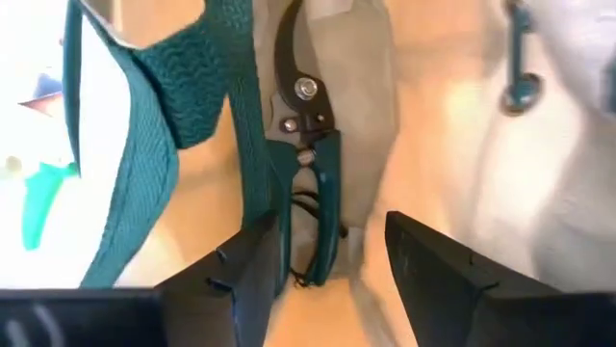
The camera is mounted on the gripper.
Viewed through the wrist-mounted camera, the green strap near x=164, y=125 is displaced vertically from the gripper's boresight by 38 millimetres up.
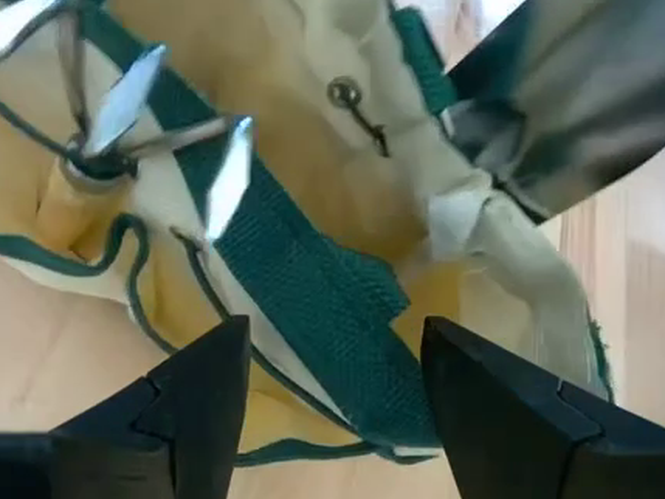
Viewed through the wrist-mounted camera, the silver fork near x=121, y=113 is displaced vertically from the gripper's boresight by 46 millimetres up.
